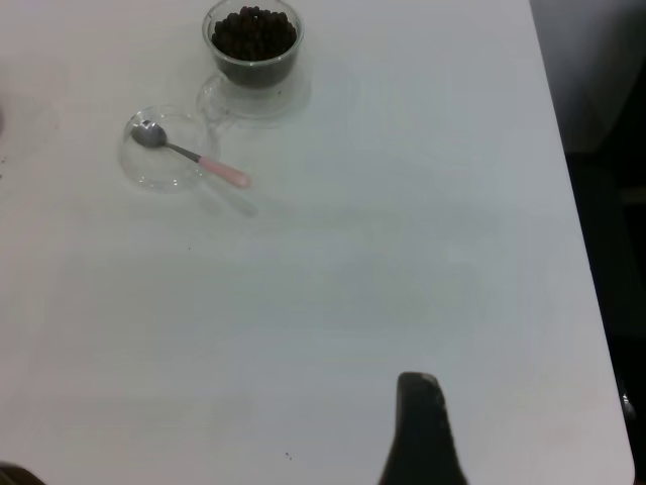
Now determine: the spot at pixel (297, 214) or the spot at pixel (591, 456), which is farther from the camera?
=> spot at pixel (297, 214)
Now determine: the spot at pixel (204, 425) or the spoon at pixel (193, 154), which is farther from the camera?
=> spoon at pixel (193, 154)
Now determine: the spot at pixel (318, 235) or the spot at pixel (19, 439), which is farther from the camera?
=> spot at pixel (318, 235)
What's the distance to the spot at pixel (69, 315) from the camera position? Measure in centimeters. Leave out the unit.
=> 47.4
Please report the distance between the lens and the spot at pixel (223, 296). Measure in centimeters. Leave out the unit.
=> 48.7
How far does the spoon at pixel (193, 154) sit from the spot at pixel (19, 439)? Measure in centimeters. Leave out the unit.
=> 26.5
How distant is the spot at pixel (591, 456) from the spot at pixel (318, 235)? Measure in centimeters. Leave out the unit.
=> 26.2
How far is the spot at pixel (223, 296) away from the spot at pixel (297, 214)? Measure in centimeters. Leave out the unit.
=> 9.6
